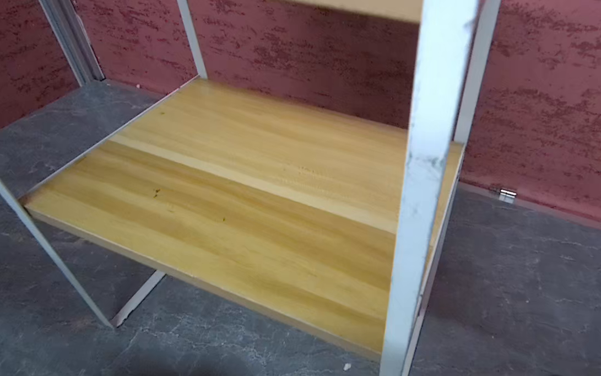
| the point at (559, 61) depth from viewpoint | 0.380 meters |
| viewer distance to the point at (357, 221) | 0.260 meters |
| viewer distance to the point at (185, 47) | 0.675 meters |
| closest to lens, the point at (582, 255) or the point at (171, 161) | the point at (171, 161) |
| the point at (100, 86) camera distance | 0.775 meters |
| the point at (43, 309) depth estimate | 0.437 meters |
